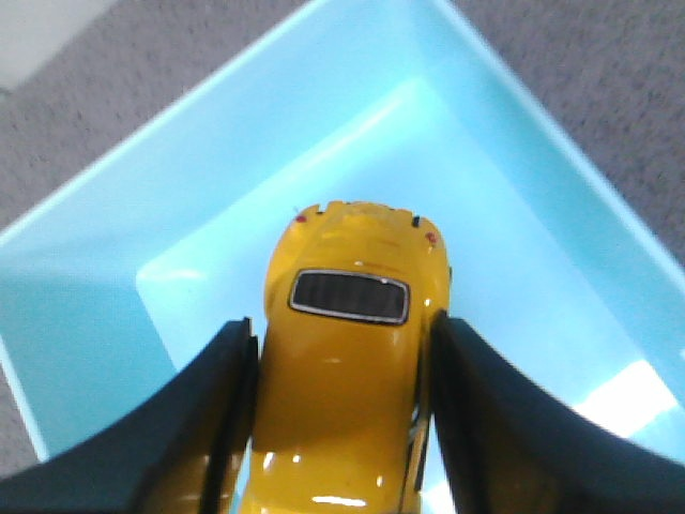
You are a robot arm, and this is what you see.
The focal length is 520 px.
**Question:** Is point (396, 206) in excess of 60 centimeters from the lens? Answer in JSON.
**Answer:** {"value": false}

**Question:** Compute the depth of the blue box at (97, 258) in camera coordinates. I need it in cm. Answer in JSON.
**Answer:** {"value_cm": 28.4}

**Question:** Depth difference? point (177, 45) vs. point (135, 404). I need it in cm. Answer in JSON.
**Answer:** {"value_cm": 8.5}

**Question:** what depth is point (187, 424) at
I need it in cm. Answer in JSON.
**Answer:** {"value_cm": 7.5}

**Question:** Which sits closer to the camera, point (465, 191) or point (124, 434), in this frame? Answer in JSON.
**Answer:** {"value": "point (124, 434)"}

